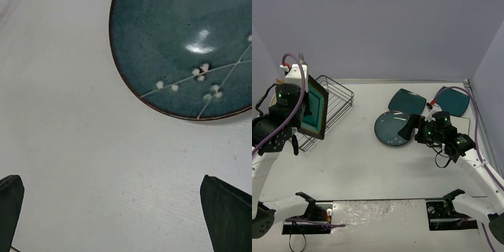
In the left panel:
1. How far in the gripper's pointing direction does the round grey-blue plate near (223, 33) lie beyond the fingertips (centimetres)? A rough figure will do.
18 centimetres
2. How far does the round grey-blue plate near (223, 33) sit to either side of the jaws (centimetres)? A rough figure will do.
11 centimetres right
